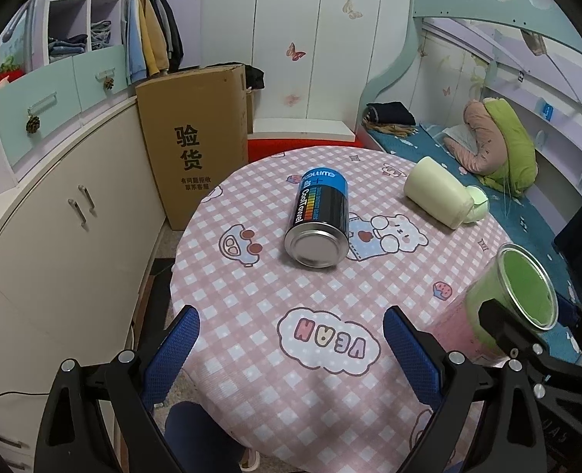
Prompt: What's the camera depth reading for the surface at (404,114)? In centimetres, please.
Response: 132.4 cm

Prompt: I want to know how far the surface at (368,76) is from the camera. In centimetres, please.
Response: 135.5 cm

Prompt: Relative to the camera, is the surface at (341,212) nearer than the surface at (412,227)? Return a boolean.
Response: true

Prompt: the surface at (107,350) or the surface at (414,68) nearer to camera
Response: the surface at (107,350)

Prompt: In this photo, does the surface at (331,343) lie less than 45 cm from the point the shot was taken from? Return a boolean.
Response: true

Prompt: Find the real distance, not the image one, between the surface at (414,68) and the surface at (107,350). In centimetres, please.
Response: 237.8 cm

